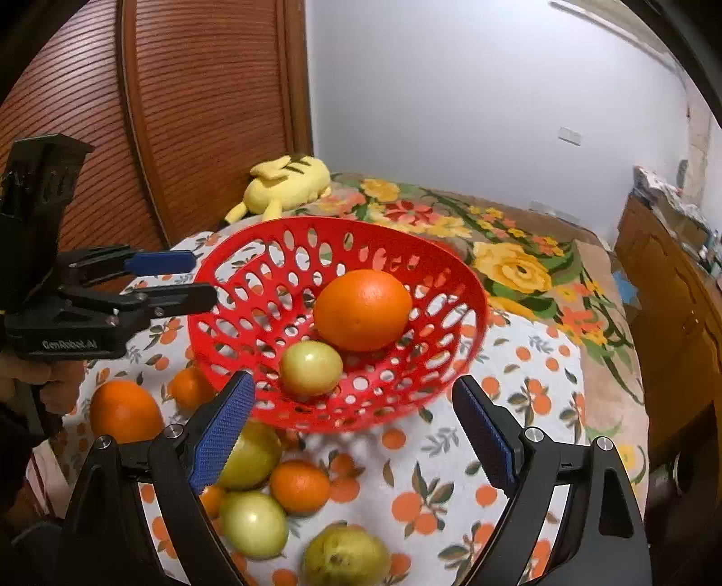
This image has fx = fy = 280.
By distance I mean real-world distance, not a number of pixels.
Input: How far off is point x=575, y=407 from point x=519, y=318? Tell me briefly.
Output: Straight-line distance, point x=519, y=318 to point x=575, y=407: 13.8 centimeters.
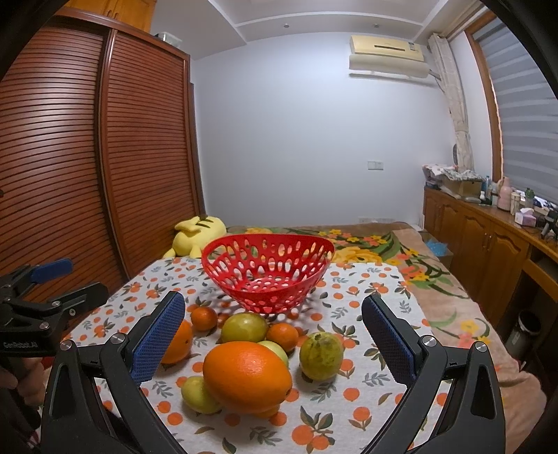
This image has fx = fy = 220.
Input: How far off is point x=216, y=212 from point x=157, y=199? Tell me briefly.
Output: Straight-line distance, point x=157, y=199 to point x=216, y=212: 149.3 centimeters.
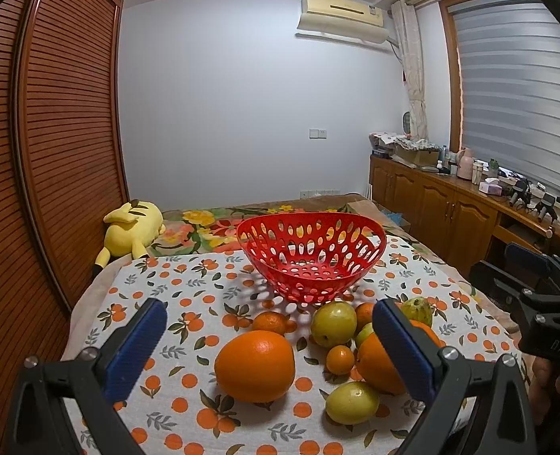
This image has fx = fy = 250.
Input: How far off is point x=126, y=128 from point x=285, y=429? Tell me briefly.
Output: Straight-line distance, point x=285, y=429 to point x=126, y=128: 242.0 centimeters.
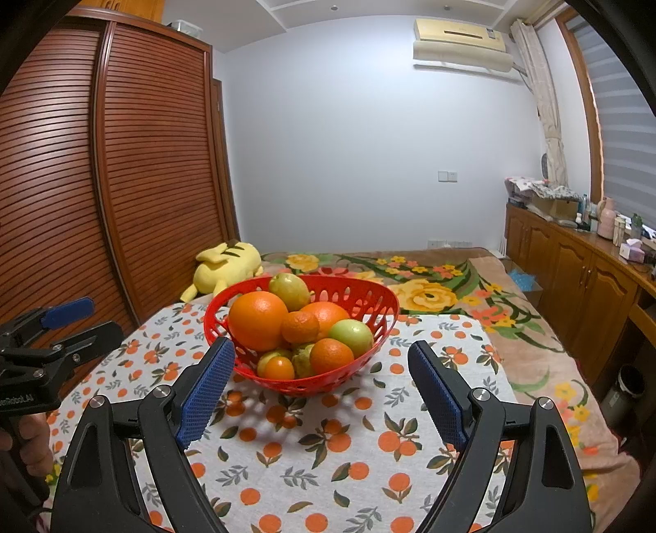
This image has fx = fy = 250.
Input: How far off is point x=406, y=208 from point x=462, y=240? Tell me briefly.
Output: Straight-line distance, point x=462, y=240 to point x=406, y=208: 60.3 centimeters.
